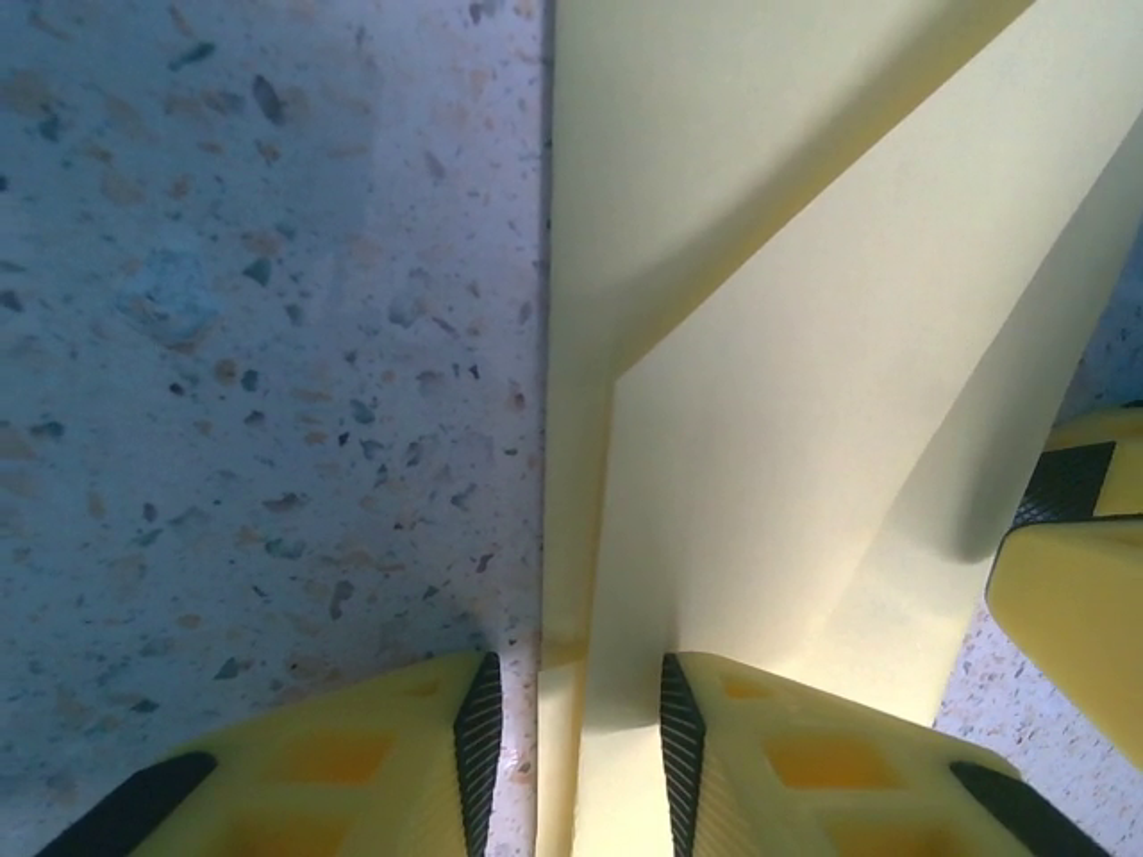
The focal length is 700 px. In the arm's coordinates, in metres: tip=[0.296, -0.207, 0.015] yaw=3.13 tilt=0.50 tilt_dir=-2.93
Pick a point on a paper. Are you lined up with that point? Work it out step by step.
Paper: at (768, 411)
Spot straight below the gripper: (564, 661)
Error right in the picture ≈ 0.029 m
Error up in the picture ≈ 0.033 m
Picture right, in the arm's axes = (cos(yaw), sin(yaw)) = (cos(3.13), sin(3.13)) = (-1.000, 0.012)
Picture up, in the arm's axes = (-sin(yaw), cos(yaw)) = (-0.012, -1.000)
Move = error right * picture right + error up * picture up = 0.029 * (-1.000, 0.012) + 0.033 * (-0.012, -1.000) = (-0.029, -0.033) m
New position = tip + move = (0.296, -0.207) + (-0.029, -0.033) = (0.267, -0.240) m
Length of the move = sqrt((-0.029)^2 + (-0.033)^2) = 0.044 m
Lined up (within 0.02 m)? 0.044 >= 0.02, so no
